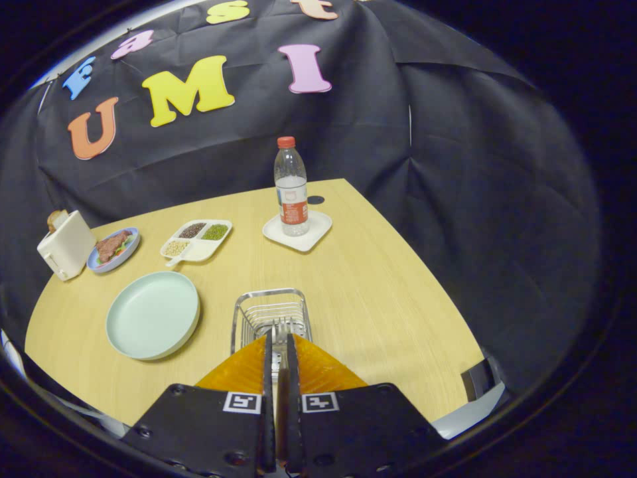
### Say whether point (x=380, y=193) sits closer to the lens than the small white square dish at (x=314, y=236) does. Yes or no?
no

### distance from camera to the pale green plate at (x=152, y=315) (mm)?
263 millimeters

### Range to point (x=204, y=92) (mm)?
527 millimeters

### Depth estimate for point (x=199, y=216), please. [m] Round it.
0.57 meters

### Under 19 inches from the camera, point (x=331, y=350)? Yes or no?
yes

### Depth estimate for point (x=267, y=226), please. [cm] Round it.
49 centimeters

